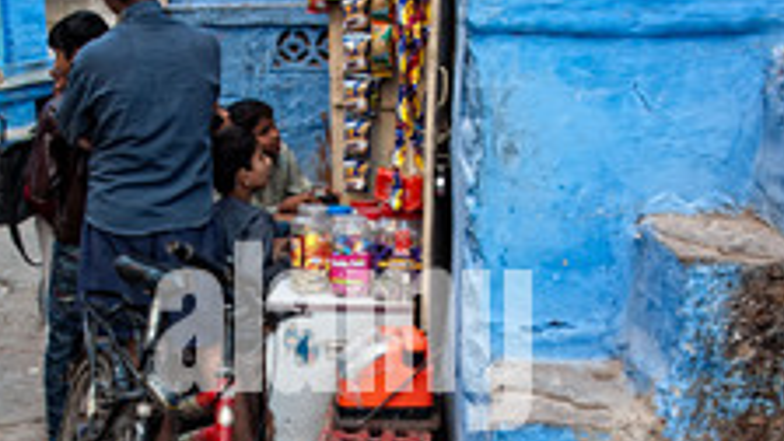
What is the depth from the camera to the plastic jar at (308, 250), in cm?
467.2
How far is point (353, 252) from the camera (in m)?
4.477
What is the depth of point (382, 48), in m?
5.379
